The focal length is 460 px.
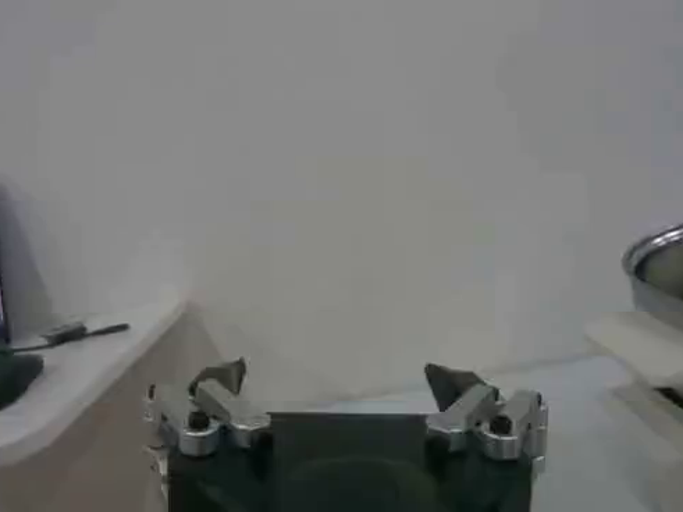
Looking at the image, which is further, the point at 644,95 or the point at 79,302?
the point at 79,302

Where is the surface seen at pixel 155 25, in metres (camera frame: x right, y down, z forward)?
(-0.250, -0.308, 0.597)

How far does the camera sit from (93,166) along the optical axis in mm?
641

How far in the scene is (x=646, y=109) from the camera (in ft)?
1.972

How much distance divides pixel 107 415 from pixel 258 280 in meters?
0.357

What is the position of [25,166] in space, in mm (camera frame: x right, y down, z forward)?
(-463, -132, 642)

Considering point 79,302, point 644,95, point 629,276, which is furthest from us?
point 79,302

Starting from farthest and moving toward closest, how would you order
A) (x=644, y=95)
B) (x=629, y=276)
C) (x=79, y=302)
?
1. (x=79, y=302)
2. (x=644, y=95)
3. (x=629, y=276)

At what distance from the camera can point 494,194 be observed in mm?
634

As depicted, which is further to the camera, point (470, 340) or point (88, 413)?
point (88, 413)

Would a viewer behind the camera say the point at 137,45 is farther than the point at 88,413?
No

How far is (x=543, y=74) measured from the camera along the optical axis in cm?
59.7

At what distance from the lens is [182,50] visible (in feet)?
1.980

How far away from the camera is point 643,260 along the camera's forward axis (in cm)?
39.4

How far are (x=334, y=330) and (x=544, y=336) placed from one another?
0.989ft

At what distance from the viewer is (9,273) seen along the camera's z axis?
2.223ft

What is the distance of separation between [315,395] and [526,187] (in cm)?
43.1

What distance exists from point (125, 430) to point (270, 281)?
0.368 m

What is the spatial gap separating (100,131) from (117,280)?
0.721 ft

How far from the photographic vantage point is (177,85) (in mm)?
614

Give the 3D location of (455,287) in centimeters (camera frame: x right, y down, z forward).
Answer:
(16.1, 4.5, 66.5)

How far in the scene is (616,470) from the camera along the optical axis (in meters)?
0.466

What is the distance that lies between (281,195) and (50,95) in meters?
0.356
